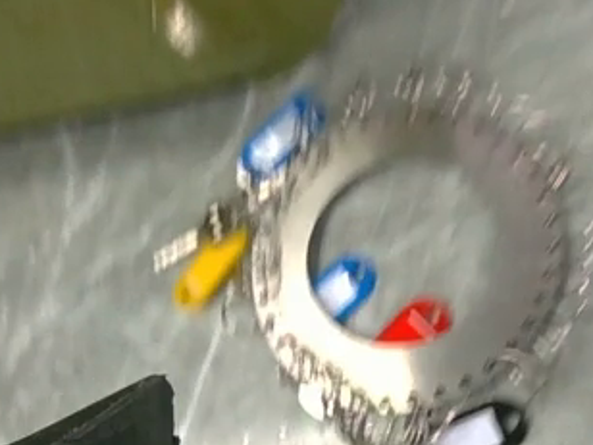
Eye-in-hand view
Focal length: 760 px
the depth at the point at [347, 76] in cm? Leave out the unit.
37.6
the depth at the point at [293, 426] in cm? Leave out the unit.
32.7
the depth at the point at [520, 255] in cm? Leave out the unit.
30.8
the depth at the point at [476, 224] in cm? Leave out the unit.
32.1
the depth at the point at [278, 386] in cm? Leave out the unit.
33.6
